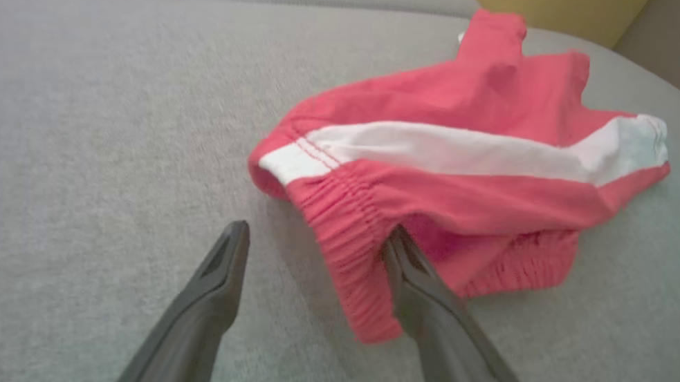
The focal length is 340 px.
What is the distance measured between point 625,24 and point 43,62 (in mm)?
1033

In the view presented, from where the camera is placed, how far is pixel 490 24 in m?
0.31

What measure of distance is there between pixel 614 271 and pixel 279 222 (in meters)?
0.18

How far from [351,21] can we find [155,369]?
1.158ft

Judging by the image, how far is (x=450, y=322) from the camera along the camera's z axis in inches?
2.83

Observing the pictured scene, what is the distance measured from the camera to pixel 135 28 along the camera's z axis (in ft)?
0.81

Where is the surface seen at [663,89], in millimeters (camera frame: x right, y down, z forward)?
(403, -127, 438)

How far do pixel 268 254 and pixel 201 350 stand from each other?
76mm

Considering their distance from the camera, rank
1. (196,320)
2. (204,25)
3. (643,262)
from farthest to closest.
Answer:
1. (204,25)
2. (643,262)
3. (196,320)

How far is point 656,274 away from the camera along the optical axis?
200 millimetres

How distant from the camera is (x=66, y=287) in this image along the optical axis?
0.11 meters

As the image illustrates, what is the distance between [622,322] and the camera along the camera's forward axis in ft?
0.57

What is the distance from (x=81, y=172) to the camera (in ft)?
0.47

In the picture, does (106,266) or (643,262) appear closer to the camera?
(106,266)

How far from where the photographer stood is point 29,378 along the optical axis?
0.09 m

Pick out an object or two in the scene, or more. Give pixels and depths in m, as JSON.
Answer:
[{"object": "red shorts", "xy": [458, 167], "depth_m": 0.126}]

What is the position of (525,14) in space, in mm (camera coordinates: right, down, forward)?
(368, -352, 702)

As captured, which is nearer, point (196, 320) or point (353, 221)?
point (196, 320)
